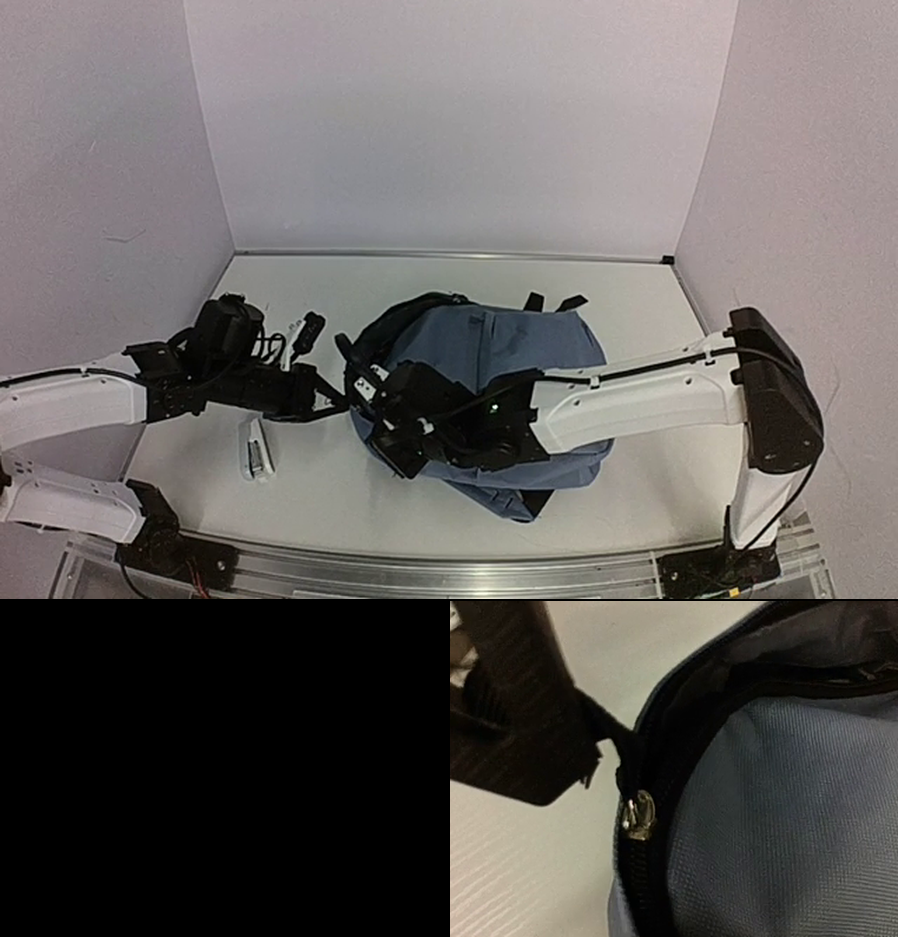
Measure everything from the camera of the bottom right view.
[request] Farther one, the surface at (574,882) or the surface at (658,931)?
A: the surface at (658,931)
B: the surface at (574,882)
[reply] B: the surface at (574,882)
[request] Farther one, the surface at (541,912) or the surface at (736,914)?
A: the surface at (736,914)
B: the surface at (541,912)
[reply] B: the surface at (541,912)
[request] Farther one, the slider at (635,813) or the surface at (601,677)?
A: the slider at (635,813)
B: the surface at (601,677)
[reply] B: the surface at (601,677)
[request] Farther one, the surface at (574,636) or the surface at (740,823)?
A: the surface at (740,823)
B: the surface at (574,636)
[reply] B: the surface at (574,636)
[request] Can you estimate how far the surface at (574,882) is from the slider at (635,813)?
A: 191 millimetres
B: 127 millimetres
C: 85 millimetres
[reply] B: 127 millimetres
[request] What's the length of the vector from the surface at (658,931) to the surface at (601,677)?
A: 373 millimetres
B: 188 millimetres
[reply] B: 188 millimetres
